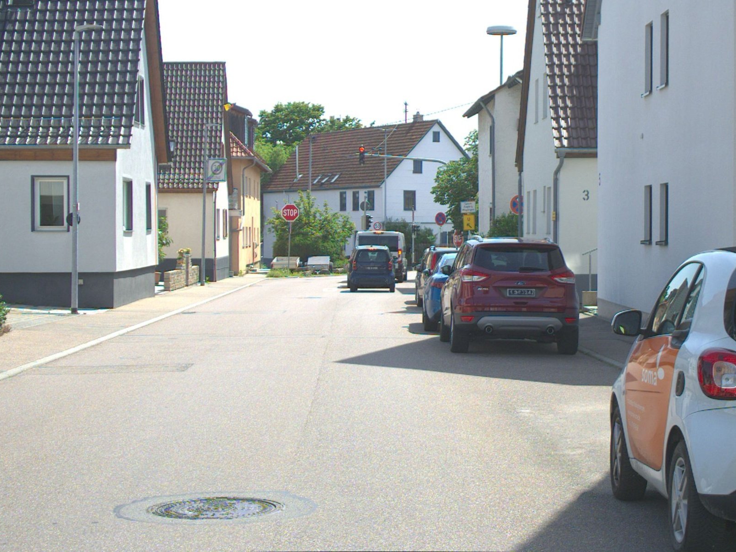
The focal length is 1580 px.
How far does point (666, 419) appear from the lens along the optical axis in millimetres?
8194

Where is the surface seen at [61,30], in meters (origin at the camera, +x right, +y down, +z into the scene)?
(-7.80, -6.22, 40.13)

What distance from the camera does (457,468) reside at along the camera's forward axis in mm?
10771

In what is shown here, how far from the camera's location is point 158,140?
43466mm

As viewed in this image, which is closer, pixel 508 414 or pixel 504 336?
pixel 508 414

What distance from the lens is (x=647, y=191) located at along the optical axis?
2821cm

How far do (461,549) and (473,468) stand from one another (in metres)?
2.82

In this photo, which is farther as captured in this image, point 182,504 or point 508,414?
point 508,414

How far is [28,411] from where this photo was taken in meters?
14.8

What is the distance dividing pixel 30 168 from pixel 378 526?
101 feet

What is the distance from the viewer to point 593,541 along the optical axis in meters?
8.21

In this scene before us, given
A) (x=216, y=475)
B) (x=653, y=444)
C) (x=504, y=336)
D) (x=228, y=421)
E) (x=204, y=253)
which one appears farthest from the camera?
(x=204, y=253)

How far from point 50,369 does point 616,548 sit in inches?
511

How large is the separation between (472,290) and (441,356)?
3.90 ft

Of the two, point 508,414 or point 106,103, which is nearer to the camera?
point 508,414

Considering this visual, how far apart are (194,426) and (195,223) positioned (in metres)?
53.7

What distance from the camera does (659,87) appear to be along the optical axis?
89.2 ft

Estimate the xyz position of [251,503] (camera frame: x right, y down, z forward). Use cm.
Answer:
(-69, 134, 933)

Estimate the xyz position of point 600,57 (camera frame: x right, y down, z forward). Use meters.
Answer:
(5.70, -5.32, 38.67)

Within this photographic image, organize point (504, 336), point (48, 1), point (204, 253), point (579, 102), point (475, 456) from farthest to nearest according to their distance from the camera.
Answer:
point (204, 253), point (48, 1), point (579, 102), point (504, 336), point (475, 456)

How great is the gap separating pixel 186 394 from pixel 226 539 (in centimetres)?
808

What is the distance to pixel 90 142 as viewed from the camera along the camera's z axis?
1357 inches

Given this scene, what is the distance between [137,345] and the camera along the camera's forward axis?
81.1ft
